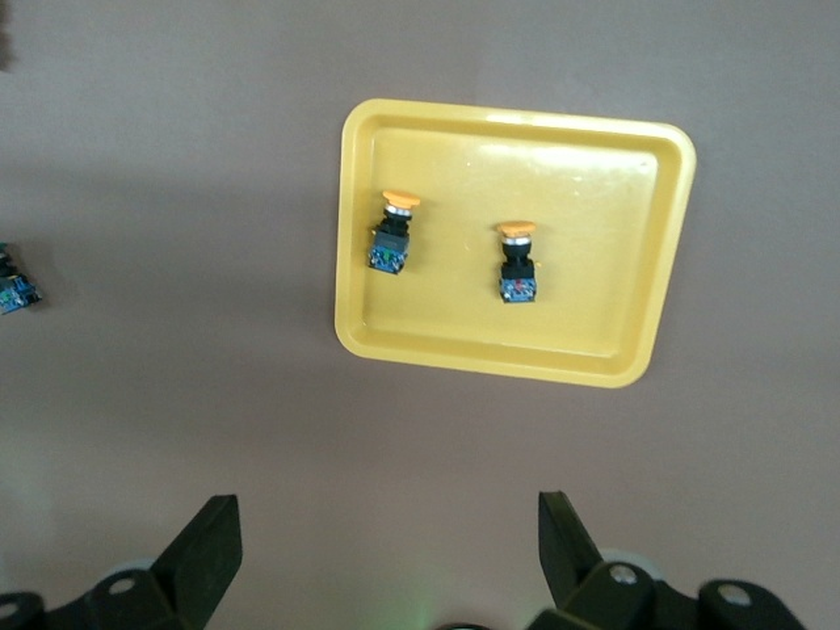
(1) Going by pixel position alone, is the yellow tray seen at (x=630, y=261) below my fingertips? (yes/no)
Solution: No
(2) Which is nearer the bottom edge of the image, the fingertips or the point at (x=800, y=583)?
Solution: The point at (x=800, y=583)
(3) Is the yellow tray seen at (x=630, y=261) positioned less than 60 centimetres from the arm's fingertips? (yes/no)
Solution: Yes
